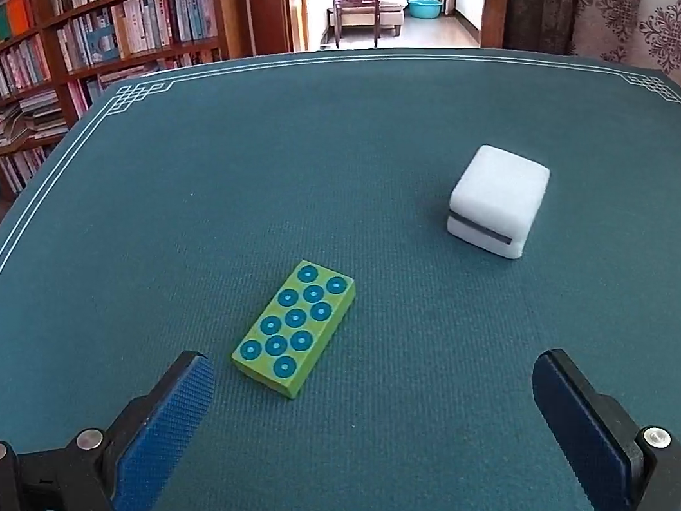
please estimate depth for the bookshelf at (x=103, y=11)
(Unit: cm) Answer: 100.6
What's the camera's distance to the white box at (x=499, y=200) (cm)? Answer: 19.9
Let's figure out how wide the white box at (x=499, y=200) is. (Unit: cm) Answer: 4.5
